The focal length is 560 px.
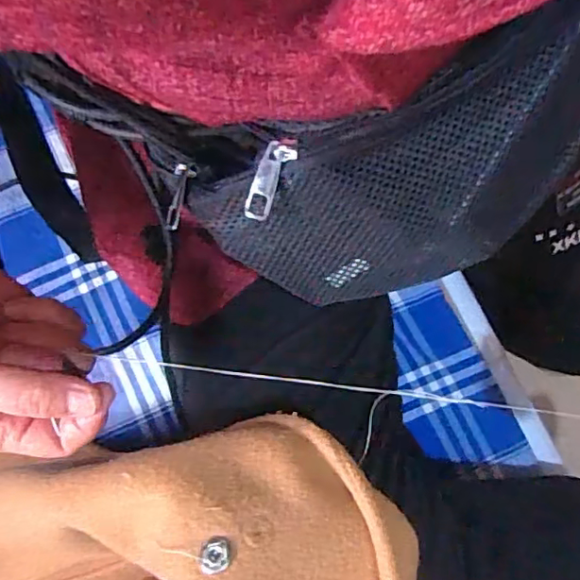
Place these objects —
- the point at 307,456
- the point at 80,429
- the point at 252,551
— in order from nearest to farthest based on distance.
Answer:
the point at 252,551 < the point at 307,456 < the point at 80,429

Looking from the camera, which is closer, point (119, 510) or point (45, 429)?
point (119, 510)

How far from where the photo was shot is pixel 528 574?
41.4 centimetres

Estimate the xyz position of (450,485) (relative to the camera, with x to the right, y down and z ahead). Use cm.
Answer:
(13.0, 15.8, 43.8)

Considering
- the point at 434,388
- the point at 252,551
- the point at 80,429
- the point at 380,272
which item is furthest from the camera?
the point at 434,388

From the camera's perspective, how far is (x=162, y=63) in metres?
0.245

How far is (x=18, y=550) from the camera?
37.1cm

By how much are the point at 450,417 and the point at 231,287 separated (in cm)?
22.0

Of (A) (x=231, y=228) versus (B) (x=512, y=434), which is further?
(B) (x=512, y=434)

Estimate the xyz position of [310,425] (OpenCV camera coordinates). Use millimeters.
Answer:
(10, 63, 253)

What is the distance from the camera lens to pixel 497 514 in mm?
429

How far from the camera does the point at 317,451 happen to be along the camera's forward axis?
0.242m

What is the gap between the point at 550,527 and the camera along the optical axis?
1.407ft

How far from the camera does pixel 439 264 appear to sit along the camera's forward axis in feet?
1.062

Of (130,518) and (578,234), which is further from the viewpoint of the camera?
(578,234)

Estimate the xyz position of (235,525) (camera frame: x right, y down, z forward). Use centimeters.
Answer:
(-2.2, 9.6, 21.9)

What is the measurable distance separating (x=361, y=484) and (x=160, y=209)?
18.4cm

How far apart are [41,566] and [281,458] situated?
247 millimetres

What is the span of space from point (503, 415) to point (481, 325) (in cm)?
8.3

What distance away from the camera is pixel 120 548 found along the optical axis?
255 millimetres

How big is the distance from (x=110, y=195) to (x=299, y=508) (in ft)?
0.809

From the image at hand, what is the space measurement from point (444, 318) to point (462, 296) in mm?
32

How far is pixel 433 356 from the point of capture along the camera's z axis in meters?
0.471
